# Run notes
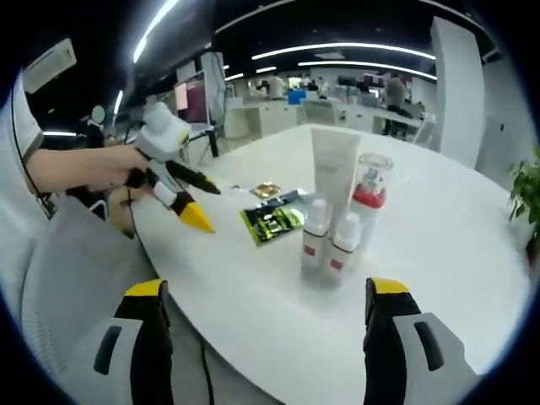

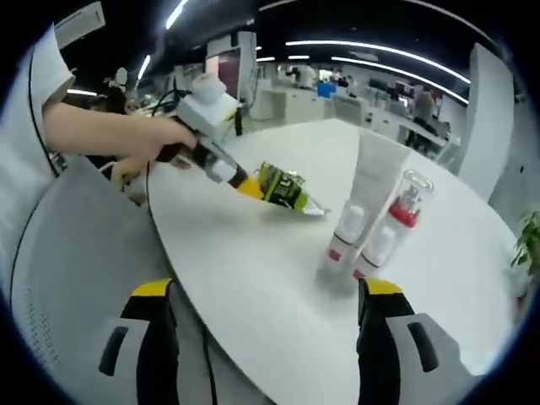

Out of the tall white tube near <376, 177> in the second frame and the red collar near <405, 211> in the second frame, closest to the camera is the red collar.
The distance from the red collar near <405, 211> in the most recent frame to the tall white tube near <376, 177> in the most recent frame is 0.052 metres.
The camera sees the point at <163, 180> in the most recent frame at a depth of 0.442 metres.
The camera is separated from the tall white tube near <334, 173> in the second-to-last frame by 0.204 metres.
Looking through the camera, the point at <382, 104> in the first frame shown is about 3.074 metres away.
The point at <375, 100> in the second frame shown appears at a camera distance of 3.846 metres.
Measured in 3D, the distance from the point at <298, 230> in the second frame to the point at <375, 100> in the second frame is 5.560 metres.
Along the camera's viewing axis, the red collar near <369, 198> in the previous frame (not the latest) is 0.174 metres out.
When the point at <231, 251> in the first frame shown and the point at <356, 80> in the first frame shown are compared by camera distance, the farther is the point at <356, 80> in the first frame shown.
